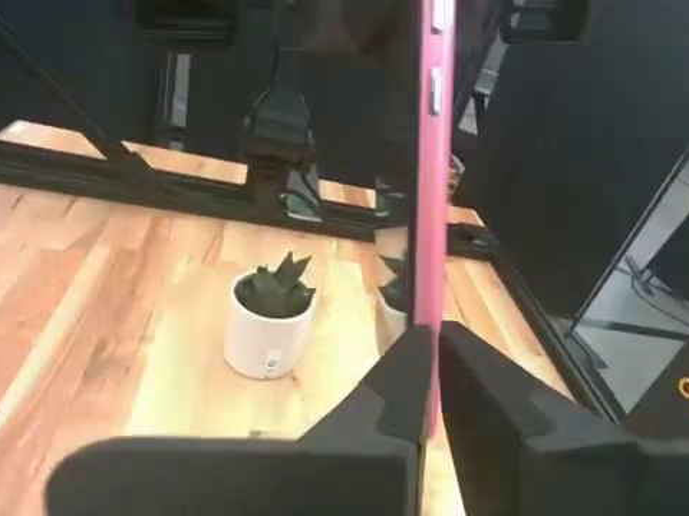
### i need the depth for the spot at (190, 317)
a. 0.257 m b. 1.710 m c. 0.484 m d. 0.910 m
c

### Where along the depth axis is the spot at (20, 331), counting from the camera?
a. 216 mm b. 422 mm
b

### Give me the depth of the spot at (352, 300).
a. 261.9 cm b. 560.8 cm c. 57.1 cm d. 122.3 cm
c

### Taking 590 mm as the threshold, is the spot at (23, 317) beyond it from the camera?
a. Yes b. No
b

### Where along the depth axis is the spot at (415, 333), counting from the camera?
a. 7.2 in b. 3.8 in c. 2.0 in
b

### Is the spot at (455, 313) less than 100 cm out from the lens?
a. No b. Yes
b

